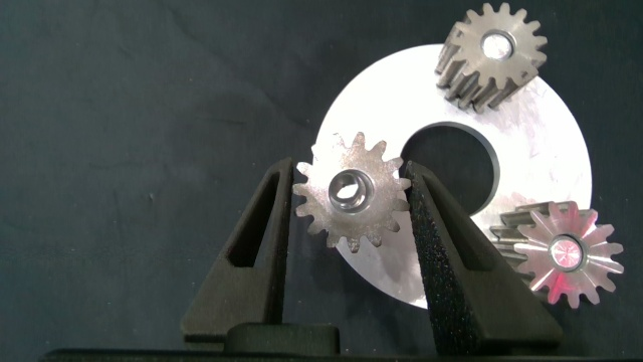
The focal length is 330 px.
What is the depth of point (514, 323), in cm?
6.6
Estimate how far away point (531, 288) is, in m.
0.128
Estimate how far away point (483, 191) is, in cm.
16.7
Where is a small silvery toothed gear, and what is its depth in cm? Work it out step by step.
Pixel: (360, 204)
Edges: (306, 200), (410, 183)
Apparent size = sqrt((410 - 306)^2 + (200 - 183)^2) = 105 px
True size: about 3.6 cm
Depth = focal length * true size / apparent size = 330 * 3.6 / 105 = 11.3 cm
